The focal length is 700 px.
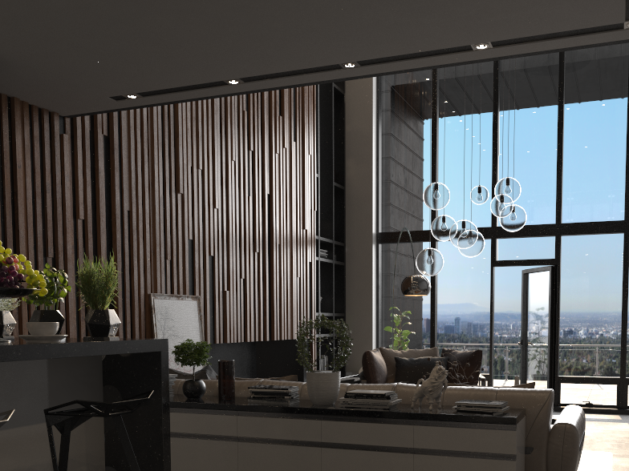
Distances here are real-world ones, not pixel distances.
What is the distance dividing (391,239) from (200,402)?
20.7 feet

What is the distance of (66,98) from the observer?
190 inches

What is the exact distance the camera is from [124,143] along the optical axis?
5.78 m

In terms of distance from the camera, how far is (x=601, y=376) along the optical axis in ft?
29.8

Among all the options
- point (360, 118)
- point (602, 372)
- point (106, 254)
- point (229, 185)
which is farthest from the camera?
point (360, 118)

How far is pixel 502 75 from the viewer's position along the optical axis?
33.2 feet

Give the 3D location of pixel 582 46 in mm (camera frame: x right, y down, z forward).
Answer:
(1397, -969, 3848)

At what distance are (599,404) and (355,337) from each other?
11.6 ft

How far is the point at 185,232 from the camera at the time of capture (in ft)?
21.1

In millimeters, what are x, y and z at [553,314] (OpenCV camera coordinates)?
(3261, 1052, 9419)

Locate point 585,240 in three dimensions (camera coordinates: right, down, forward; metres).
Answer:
(3.62, 0.06, 9.40)

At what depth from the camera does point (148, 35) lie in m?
3.80

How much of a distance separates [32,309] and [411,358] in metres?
4.80

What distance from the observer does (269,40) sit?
3.84 metres

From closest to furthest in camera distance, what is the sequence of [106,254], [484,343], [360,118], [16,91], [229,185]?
[16,91] < [106,254] < [229,185] < [484,343] < [360,118]

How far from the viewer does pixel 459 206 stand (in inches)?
399

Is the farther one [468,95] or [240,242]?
[468,95]

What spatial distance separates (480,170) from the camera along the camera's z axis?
33.1 feet

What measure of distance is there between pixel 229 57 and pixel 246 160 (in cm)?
347

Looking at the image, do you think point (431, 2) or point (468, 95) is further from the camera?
point (468, 95)

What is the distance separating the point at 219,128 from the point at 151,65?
2.90m

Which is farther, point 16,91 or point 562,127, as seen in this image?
point 562,127

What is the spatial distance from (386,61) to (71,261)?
8.50 feet
